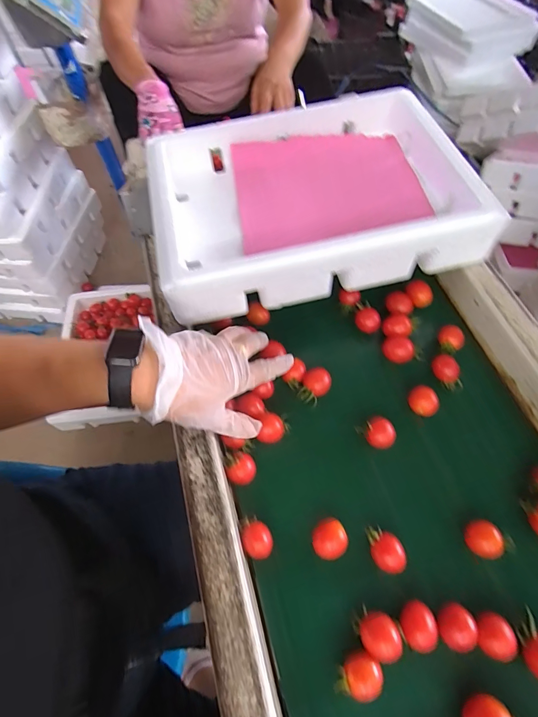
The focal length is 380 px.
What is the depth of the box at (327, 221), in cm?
44.4
